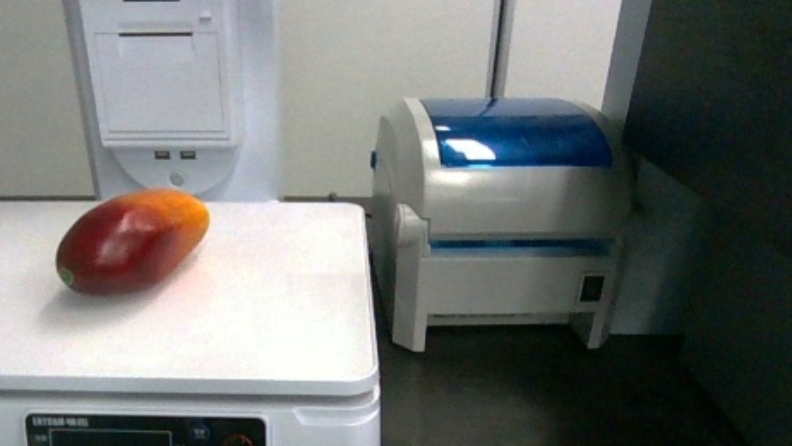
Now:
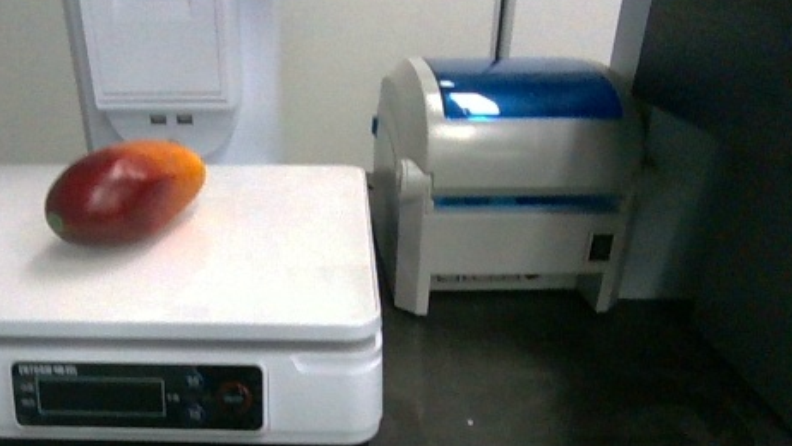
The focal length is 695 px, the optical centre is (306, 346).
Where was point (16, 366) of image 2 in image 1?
[30, 417]
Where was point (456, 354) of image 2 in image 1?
[452, 392]
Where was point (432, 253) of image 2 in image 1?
[429, 293]
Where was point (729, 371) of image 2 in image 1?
[715, 410]
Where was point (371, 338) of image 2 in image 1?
[369, 392]
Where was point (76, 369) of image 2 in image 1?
[87, 421]
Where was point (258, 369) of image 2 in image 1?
[261, 421]
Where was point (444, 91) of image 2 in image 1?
[441, 136]
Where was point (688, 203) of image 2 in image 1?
[676, 245]
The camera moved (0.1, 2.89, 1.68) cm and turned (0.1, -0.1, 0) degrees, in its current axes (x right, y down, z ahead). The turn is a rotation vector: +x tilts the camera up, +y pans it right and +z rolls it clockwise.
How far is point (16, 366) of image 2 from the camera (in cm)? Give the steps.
Same point in image 1: (30, 417)
Lens distortion: small
With the camera's turn undone = (30, 417) rotated by (-0.1, 0.1, 0) degrees = (31, 418)
Shift in y = 418 - 366 = 52 px
Pixels from centre = 418 - 346 = 72 px
Depth = (focal length · move down - pixels from centre · move ahead) / shift = (695 · 2.89 - 72 · 1.68) / 52 = (2008.55 - 120.96) / 52 = 1887.59 / 52 = 36.3 cm
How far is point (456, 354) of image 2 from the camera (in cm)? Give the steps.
Same point in image 1: (452, 392)
Lens distortion: small
With the camera's turn undone = (452, 392) rotated by (-0.1, 0.1, 0) degrees = (453, 393)
Shift in y = 393 - 354 = 39 px
Pixels from centre = 393 - 346 = 47 px
Depth = (focal length · move down - pixels from centre · move ahead) / shift = (695 · 2.89 - 47 · 1.68) / 39 = (2008.55 - 78.96) / 39 = 1929.59 / 39 = 49.5 cm
